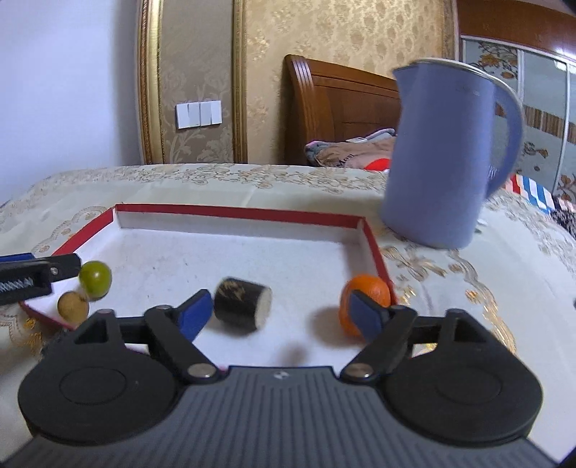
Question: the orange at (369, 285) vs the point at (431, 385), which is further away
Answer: orange at (369, 285)

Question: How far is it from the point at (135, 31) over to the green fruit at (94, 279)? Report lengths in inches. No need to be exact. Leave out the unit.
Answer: 36

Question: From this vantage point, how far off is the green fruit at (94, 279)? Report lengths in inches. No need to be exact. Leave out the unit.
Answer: 7

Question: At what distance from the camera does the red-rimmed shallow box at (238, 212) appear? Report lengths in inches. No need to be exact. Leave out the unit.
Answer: 12

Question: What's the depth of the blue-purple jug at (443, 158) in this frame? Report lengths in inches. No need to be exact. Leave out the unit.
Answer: 10

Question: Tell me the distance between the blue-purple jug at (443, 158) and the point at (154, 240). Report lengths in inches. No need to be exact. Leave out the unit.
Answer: 14

